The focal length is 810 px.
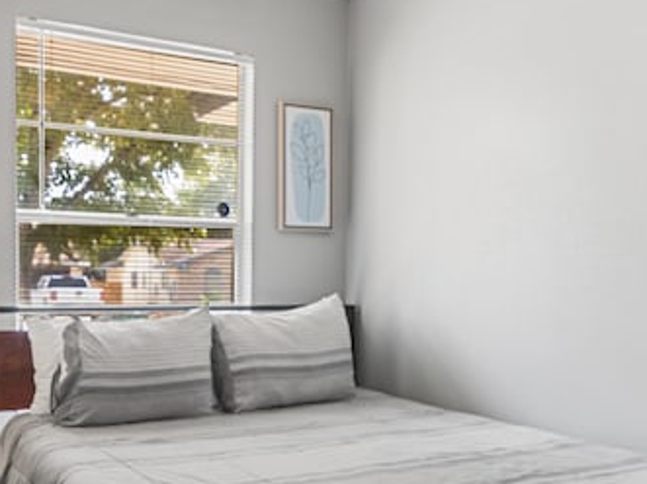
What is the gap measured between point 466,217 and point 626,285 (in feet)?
2.73

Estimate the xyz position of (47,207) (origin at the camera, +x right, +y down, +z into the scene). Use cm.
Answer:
(-111, -14, 330)

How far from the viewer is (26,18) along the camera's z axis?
3238 mm

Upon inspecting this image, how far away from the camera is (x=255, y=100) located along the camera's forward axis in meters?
3.76

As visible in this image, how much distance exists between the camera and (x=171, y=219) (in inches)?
140

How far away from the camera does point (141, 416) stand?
2.76 meters

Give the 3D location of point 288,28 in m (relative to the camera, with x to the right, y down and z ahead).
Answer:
(-0.16, -0.99, 3.86)

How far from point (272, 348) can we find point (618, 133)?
1.46 meters

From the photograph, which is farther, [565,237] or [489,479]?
[565,237]

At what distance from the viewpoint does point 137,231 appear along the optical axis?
3.49m

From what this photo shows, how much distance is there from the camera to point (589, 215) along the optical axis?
2.72 m

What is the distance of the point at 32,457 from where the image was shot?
243cm

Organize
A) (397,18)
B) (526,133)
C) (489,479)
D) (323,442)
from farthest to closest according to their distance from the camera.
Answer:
(397,18)
(526,133)
(323,442)
(489,479)

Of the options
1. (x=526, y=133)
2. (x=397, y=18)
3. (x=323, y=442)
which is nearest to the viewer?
(x=323, y=442)

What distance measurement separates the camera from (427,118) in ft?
11.5

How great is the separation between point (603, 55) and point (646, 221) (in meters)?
0.58

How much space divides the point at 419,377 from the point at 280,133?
1287 millimetres

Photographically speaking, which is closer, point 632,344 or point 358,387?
point 632,344

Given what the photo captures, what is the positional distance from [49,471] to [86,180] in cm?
147

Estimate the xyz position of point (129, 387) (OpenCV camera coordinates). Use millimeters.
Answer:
(-662, 499, 2752)

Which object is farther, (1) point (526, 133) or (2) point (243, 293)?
(2) point (243, 293)

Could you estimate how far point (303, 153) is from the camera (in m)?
3.86

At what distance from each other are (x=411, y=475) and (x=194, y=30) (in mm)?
2297
